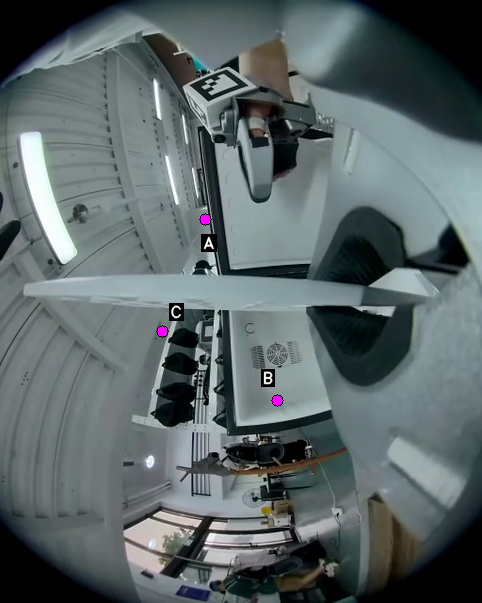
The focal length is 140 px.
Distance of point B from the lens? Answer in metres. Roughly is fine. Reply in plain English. Its depth is about 0.4m.
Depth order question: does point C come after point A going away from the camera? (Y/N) N
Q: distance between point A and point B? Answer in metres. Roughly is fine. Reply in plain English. About 4.6m, straight-line.
